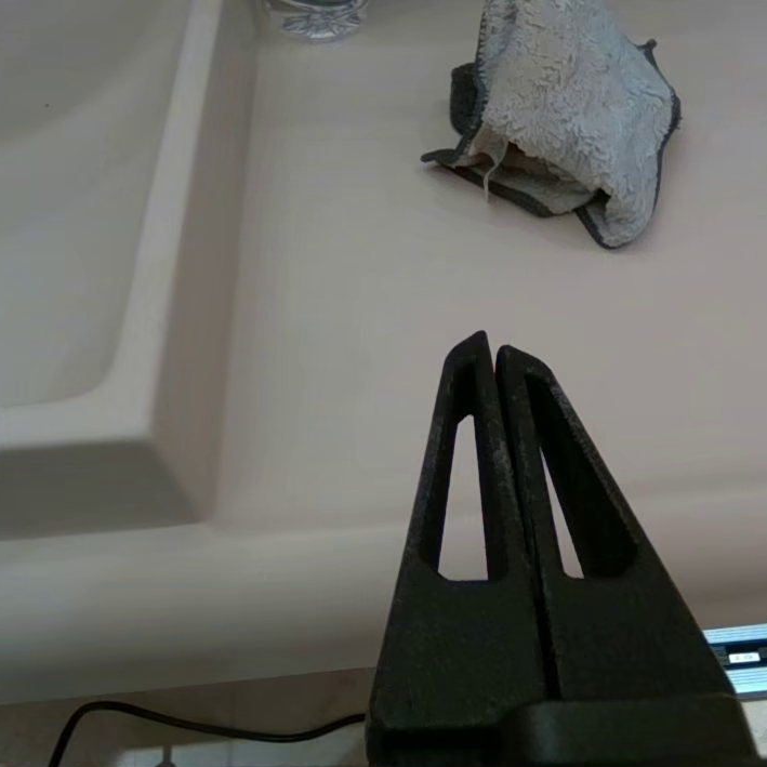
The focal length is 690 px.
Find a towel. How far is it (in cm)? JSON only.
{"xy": [566, 107], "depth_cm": 28.5}
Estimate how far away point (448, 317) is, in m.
0.289
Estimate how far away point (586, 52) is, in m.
0.288
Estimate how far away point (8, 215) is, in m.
0.376
